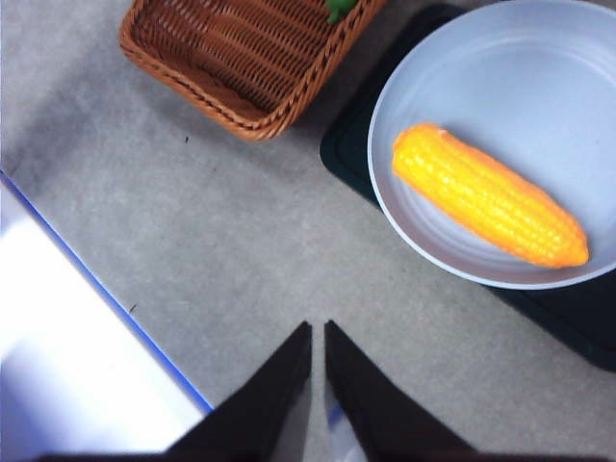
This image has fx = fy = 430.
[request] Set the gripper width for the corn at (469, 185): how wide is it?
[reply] 4.4 cm.
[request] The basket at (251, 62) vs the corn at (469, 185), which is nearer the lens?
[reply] The corn.
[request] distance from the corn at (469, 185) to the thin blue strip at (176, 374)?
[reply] 26.9 cm.
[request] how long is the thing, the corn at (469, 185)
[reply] 13.7 cm.
